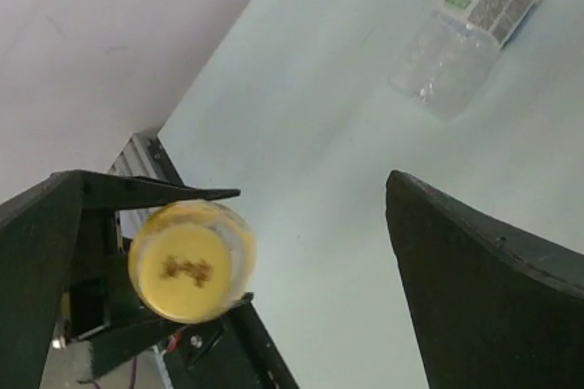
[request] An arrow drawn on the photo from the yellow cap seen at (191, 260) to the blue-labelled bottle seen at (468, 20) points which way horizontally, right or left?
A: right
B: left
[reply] A
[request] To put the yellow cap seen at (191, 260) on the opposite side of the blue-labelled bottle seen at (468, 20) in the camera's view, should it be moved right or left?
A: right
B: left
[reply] A
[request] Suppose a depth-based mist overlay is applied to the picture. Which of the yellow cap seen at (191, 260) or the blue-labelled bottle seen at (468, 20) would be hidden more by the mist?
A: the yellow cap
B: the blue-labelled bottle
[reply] B
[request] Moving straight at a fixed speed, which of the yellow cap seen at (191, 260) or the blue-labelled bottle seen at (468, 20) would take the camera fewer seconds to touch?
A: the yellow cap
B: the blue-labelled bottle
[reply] A
